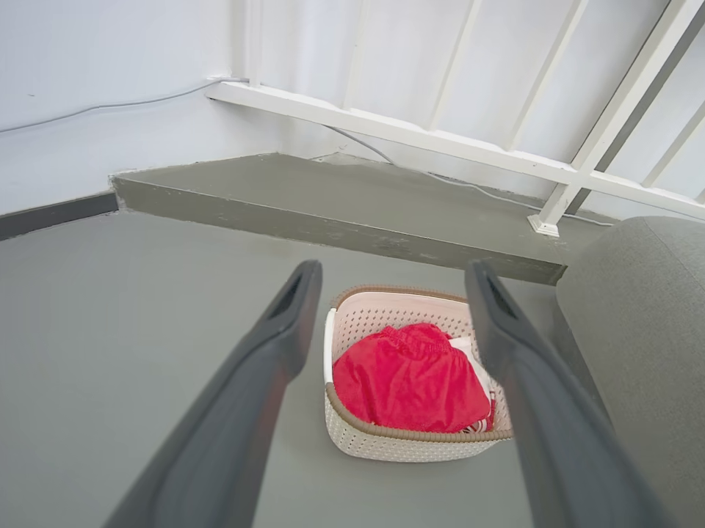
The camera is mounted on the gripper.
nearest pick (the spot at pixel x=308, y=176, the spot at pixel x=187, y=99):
spot at pixel x=187, y=99
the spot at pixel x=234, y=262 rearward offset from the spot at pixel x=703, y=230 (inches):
8.8
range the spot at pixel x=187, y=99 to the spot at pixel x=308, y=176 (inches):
11.7
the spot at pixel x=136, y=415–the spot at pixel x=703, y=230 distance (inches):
34.9
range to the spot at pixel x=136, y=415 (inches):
19.6
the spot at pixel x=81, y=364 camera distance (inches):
21.0
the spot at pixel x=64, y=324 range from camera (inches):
22.5
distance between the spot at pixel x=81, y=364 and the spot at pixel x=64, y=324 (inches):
3.2
